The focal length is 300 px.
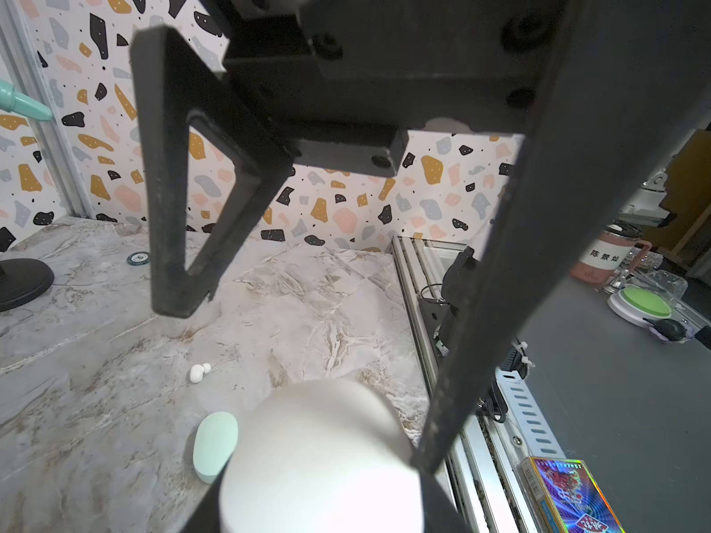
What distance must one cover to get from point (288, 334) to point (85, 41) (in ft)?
1.985

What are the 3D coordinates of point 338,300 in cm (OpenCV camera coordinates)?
(-3.3, 5.5, 51.3)

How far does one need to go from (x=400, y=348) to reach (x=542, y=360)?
0.219 meters

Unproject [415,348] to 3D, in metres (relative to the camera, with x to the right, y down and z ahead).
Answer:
(0.087, 0.117, 0.456)

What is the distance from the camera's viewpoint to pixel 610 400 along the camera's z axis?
442 mm

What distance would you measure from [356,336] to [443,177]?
1.299ft

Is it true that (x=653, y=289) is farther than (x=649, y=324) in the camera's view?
Yes

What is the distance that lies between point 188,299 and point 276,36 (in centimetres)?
8.3

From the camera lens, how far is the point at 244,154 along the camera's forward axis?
0.111 meters

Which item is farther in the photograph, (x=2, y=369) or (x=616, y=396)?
(x=616, y=396)

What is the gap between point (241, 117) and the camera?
0.107 metres

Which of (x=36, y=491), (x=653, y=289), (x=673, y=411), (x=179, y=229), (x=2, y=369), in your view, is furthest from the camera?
(x=653, y=289)

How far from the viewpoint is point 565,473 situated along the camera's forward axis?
33.2cm

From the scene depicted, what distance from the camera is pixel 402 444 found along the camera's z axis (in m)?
0.070

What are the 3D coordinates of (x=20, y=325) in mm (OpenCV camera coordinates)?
(-458, 74, 353)

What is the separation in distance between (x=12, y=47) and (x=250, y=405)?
694 mm

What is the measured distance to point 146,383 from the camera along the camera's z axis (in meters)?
0.327

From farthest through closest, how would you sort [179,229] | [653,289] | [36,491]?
[653,289] > [36,491] > [179,229]

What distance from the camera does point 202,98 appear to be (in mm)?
91

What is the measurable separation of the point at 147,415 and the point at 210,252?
304 mm

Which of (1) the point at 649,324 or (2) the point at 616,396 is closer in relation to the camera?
(2) the point at 616,396

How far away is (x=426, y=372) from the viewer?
42.5cm

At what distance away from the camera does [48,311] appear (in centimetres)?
37.9
